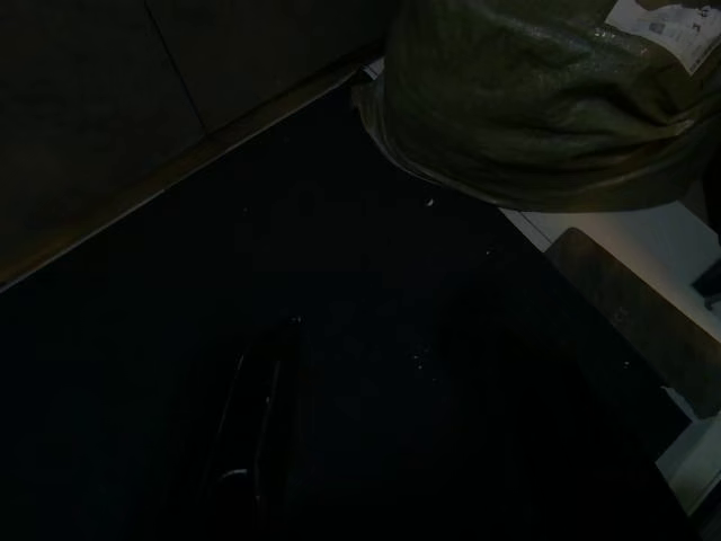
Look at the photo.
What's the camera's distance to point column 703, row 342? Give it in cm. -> 68.2
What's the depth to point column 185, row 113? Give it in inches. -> 31.0
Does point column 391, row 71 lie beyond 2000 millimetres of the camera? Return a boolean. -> False
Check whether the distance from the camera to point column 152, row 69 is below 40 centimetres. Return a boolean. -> False
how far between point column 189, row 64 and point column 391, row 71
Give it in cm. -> 32.0
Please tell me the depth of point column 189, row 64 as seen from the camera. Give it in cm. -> 71.2
